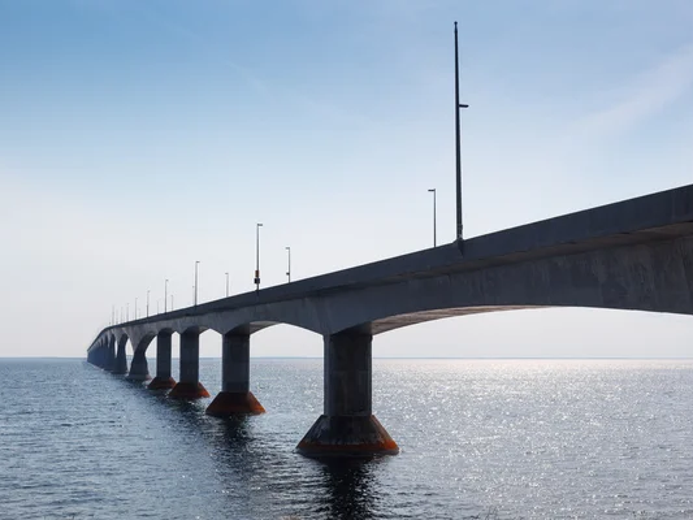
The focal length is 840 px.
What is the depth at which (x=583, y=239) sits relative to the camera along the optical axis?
78.2ft

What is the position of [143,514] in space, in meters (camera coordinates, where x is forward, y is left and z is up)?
(32.08, 7.77, -9.74)

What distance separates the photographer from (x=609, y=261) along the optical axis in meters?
24.7

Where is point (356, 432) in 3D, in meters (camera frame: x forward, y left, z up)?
(45.97, -0.57, -9.47)

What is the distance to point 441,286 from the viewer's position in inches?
1426

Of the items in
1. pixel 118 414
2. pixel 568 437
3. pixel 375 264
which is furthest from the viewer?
pixel 118 414

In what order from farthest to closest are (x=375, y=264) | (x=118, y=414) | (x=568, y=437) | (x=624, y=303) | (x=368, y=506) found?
1. (x=118, y=414)
2. (x=568, y=437)
3. (x=375, y=264)
4. (x=368, y=506)
5. (x=624, y=303)

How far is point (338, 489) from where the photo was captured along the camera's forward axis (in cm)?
3650

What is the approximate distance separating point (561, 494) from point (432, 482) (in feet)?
19.4

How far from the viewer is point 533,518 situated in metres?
31.6

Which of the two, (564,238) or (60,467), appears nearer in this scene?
(564,238)

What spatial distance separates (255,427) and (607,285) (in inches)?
1764

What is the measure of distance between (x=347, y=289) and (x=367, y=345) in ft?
13.2

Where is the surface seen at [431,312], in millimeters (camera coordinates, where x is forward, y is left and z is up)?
(39116, -3953, -2464)

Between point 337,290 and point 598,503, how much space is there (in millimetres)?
18223

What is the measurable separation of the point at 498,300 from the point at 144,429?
4008 centimetres

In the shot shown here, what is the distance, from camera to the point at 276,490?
36788 mm

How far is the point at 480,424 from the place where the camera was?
77.6m

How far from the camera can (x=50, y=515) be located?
32245 millimetres

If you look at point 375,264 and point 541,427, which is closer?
point 375,264

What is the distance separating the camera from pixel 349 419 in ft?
151

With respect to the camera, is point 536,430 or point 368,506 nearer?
point 368,506

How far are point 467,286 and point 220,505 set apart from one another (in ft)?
43.7
